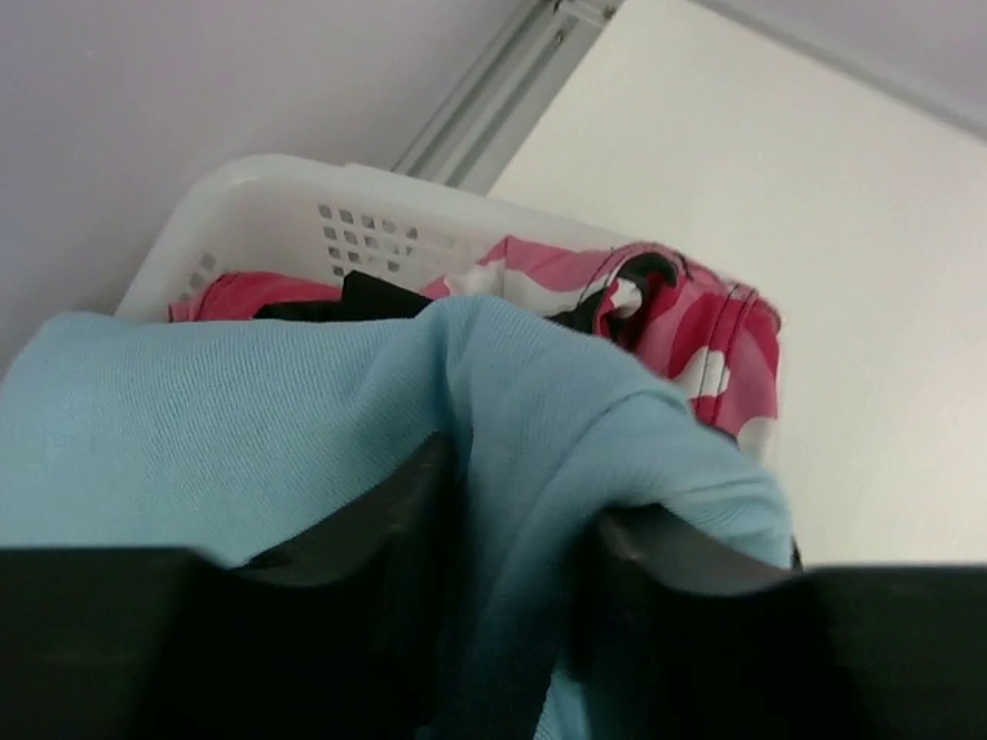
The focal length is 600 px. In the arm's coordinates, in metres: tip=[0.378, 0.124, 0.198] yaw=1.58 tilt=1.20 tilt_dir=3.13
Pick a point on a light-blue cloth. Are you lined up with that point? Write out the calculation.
Light-blue cloth: pixel (213, 438)
Spot straight below the gripper: (505, 448)
Error right in the picture ≈ -0.079 m
Error up in the picture ≈ 0.006 m
Picture right, in the arm's axes = (cos(yaw), sin(yaw)) = (cos(1.58), sin(1.58)) = (-0.009, 1.000)
Picture up, in the arm's axes = (-sin(yaw), cos(yaw)) = (-1.000, -0.009)
Move = error right · picture right + error up · picture up = -0.079 · (-0.009, 1.000) + 0.006 · (-1.000, -0.009) = (-0.005, -0.079) m
Goal = tip + move = (0.378, 0.124) + (-0.005, -0.079) = (0.373, 0.045) m
Distance to move = √((-0.005)² + (-0.079)²) = 0.079 m
Lined up (within 0.02 m)? 0.079 ≥ 0.02, so no
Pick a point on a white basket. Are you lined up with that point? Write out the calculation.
White basket: pixel (279, 215)
Spot straight below the gripper: (505, 448)
Error right in the picture ≈ -0.102 m
Error up in the picture ≈ 0.129 m
Picture right, in the arm's axes = (cos(yaw), sin(yaw)) = (cos(1.58), sin(1.58)) = (-0.009, 1.000)
Picture up, in the arm's axes = (-sin(yaw), cos(yaw)) = (-1.000, -0.009)
Move = error right · picture right + error up · picture up = -0.102 · (-0.009, 1.000) + 0.129 · (-1.000, -0.009) = (-0.128, -0.103) m
Goal = tip + move = (0.378, 0.124) + (-0.128, -0.103) = (0.250, 0.021) m
Distance to move = √((-0.128)² + (-0.103)²) = 0.164 m
Lined up (within 0.02 m)? 0.164 ≥ 0.02, so no
